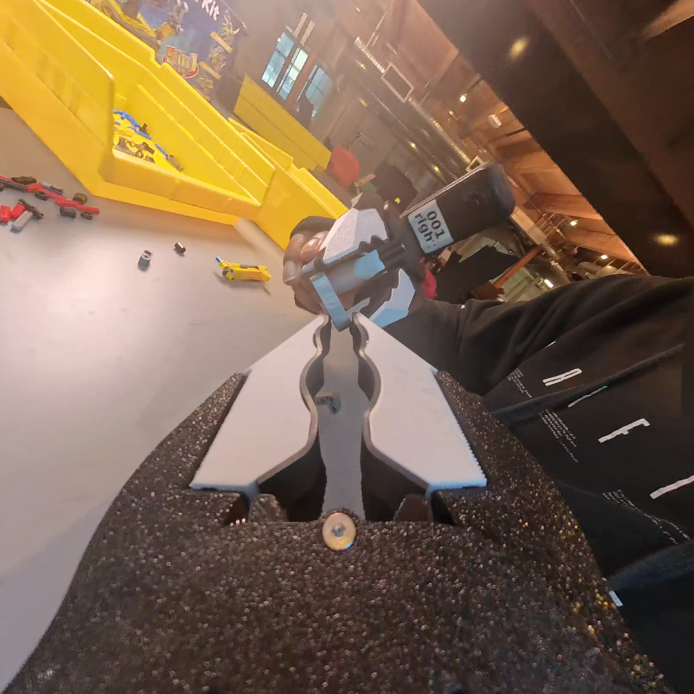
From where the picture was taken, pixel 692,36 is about 237 cm away.
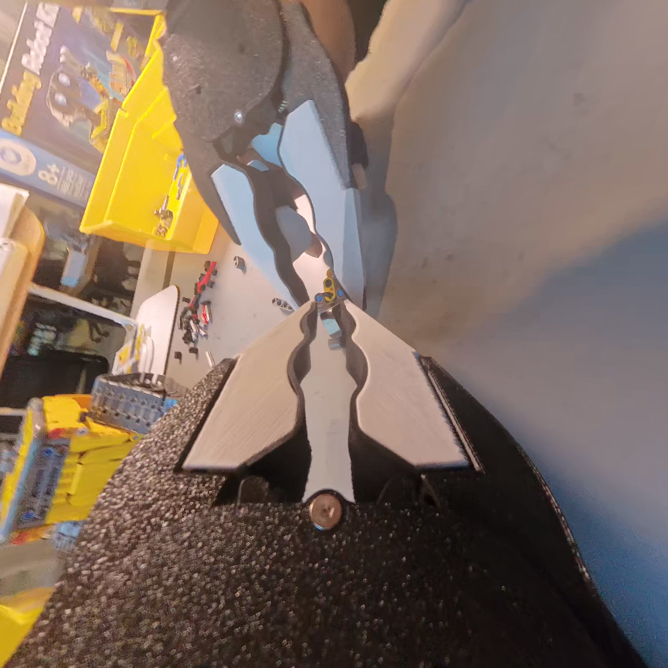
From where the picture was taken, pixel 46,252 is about 175 cm away.
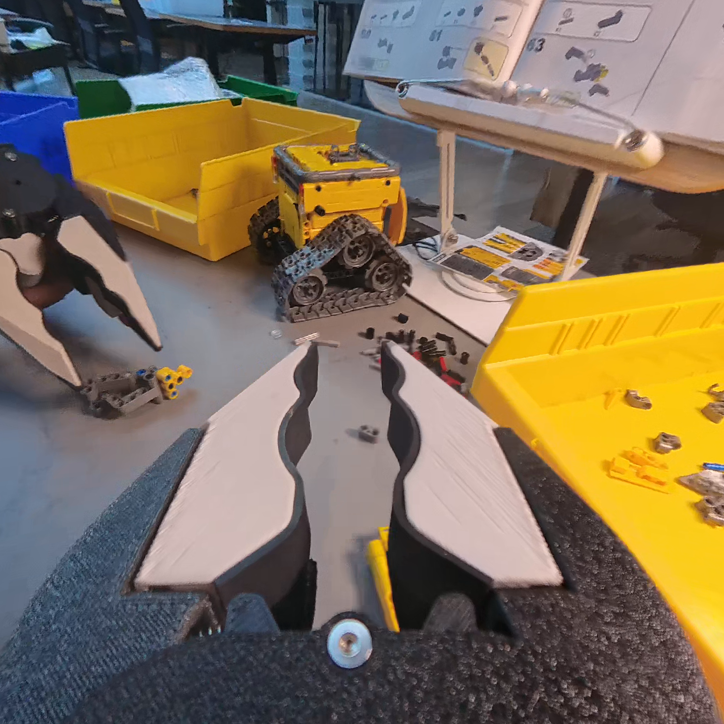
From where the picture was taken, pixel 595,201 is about 34 cm away.
